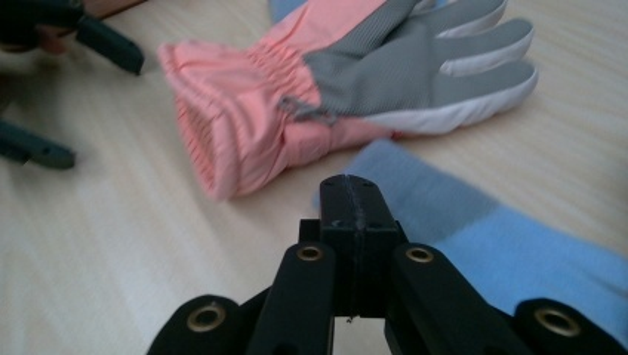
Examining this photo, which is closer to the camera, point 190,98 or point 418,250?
point 418,250

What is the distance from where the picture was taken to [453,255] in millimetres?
147

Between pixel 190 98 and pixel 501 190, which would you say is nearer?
pixel 190 98

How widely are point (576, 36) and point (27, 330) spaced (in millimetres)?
348

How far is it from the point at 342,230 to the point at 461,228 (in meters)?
0.101

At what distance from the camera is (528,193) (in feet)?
0.520

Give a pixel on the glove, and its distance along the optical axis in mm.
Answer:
(296, 104), 145 mm

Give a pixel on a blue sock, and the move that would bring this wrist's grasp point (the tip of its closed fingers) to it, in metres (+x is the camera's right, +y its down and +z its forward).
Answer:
(502, 244), offset (0.078, 0.022, 0.035)

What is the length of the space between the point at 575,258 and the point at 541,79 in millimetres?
111

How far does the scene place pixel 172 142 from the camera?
0.194 meters

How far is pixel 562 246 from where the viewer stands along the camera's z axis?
0.144 m

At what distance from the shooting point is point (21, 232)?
173mm

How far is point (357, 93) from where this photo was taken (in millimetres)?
152

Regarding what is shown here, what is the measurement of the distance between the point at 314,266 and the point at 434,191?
11.6 centimetres

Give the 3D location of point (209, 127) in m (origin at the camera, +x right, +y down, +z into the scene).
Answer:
(-0.042, -0.021, 0.132)

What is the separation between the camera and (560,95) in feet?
0.607

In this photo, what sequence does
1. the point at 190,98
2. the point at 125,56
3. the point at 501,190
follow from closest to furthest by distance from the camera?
the point at 190,98, the point at 501,190, the point at 125,56

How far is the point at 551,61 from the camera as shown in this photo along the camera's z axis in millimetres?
198

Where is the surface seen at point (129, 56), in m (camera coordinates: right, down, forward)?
(-0.122, -0.081, 0.212)
